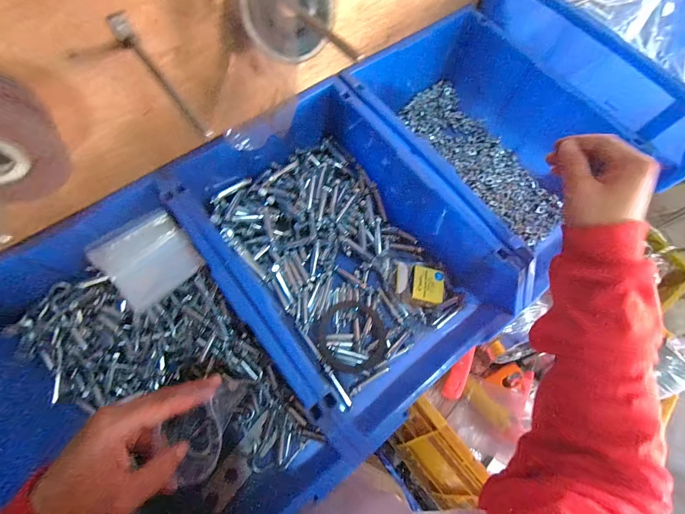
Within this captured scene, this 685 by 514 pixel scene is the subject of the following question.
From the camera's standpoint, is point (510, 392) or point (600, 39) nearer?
point (600, 39)

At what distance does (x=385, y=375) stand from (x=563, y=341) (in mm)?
236

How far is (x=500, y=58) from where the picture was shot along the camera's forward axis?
55.5 centimetres

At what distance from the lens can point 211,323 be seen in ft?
1.422

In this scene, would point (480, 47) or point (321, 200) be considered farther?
point (480, 47)

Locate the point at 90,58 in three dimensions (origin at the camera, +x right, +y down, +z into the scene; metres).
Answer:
(-0.230, -0.181, 0.277)

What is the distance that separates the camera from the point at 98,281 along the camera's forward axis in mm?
421

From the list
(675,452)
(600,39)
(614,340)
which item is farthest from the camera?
(675,452)

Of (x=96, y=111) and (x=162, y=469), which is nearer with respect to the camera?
(x=162, y=469)

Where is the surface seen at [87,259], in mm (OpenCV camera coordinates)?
(-343, 3, 408)

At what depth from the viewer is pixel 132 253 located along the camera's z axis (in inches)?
16.72

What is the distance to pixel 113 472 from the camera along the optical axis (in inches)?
9.58

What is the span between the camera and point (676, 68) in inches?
21.01

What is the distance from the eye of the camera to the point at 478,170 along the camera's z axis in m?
0.592

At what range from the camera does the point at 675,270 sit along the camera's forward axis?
92.9 centimetres

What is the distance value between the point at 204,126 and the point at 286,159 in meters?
0.149

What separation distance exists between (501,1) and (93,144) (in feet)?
2.120

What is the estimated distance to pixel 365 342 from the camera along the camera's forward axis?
47.8 cm

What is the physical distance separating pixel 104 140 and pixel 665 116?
2.349 ft

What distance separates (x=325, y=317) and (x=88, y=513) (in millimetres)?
321

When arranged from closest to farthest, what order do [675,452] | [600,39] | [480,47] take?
[600,39] → [480,47] → [675,452]

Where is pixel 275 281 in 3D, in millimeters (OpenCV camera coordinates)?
(-105, 38, 479)

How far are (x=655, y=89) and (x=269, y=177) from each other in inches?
22.42
